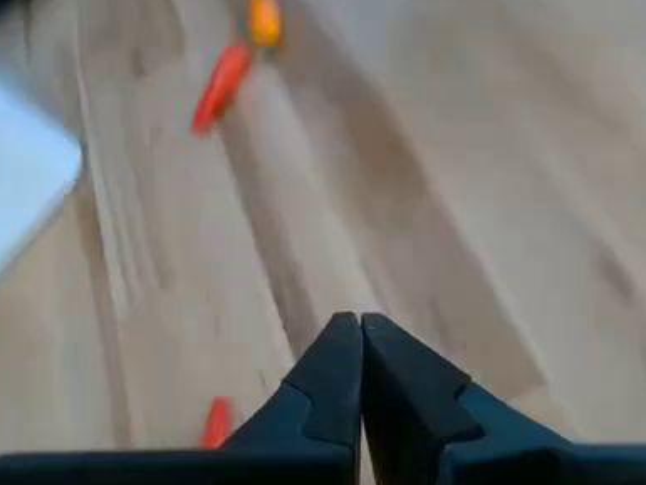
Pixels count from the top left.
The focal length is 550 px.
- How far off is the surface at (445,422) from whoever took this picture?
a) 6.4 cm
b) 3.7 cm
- a)
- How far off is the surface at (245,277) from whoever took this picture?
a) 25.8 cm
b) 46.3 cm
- a)
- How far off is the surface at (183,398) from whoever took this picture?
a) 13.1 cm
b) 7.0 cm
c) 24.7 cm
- c)
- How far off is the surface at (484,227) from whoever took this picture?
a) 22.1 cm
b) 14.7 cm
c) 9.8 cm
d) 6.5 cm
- a)
